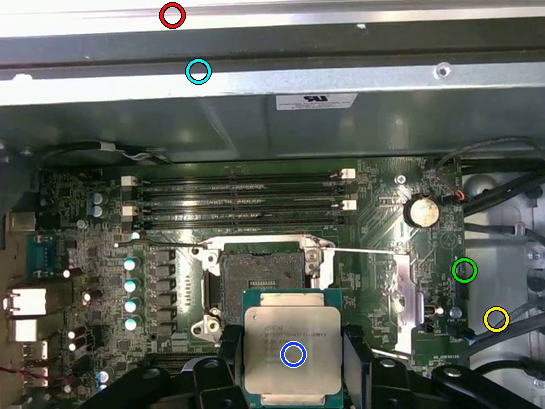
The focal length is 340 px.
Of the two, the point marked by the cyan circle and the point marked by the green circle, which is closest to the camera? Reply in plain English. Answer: In the comparison between the point marked by the cyan circle and the point marked by the green circle, the closer to the camera is the point marked by the cyan circle.
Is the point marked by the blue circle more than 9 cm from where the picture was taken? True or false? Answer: true
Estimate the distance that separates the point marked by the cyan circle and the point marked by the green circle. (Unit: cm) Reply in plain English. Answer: The real-world distance between the point marked by the cyan circle and the point marked by the green circle is approximately 22.8 cm.
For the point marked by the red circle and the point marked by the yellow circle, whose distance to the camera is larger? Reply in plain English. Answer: Between the point marked by the red circle and the point marked by the yellow circle, the greater distance from the camera belongs to the point marked by the yellow circle.
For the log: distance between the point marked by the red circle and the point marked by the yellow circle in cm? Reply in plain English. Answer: Going straight from the point marked by the red circle to the point marked by the yellow circle covers 28.4 cm.
